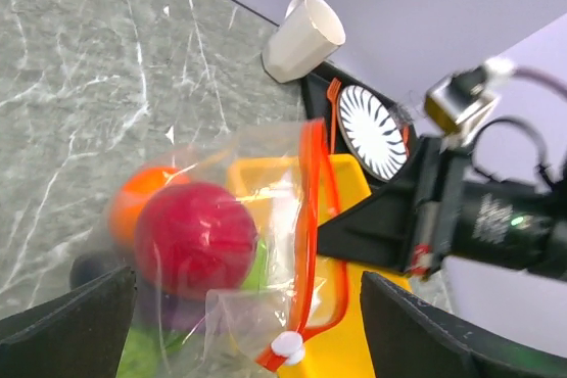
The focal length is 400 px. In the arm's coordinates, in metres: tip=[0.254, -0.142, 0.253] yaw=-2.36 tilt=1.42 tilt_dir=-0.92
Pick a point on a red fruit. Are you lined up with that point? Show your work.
Red fruit: pixel (195, 231)
Spot straight below the gripper: (60, 363)
Error right in the picture: about 0.013 m
Error up in the picture: about 0.051 m
Picture right, in the arm's axes = (cos(yaw), sin(yaw)) = (cos(-2.36), sin(-2.36)) = (-0.710, -0.704)
Picture up, in the arm's axes = (-sin(yaw), cos(yaw)) = (0.704, -0.710)
Move = error right * picture right + error up * picture up = 0.013 * (-0.710, -0.704) + 0.051 * (0.704, -0.710) = (0.027, -0.045) m
New position = tip + move = (0.254, -0.142) + (0.027, -0.045) = (0.281, -0.187) m
Distance to move = sqrt(0.027^2 + (-0.045)^2) = 0.052 m
Lined up (within 0.02 m)? 0.052 >= 0.02, so no
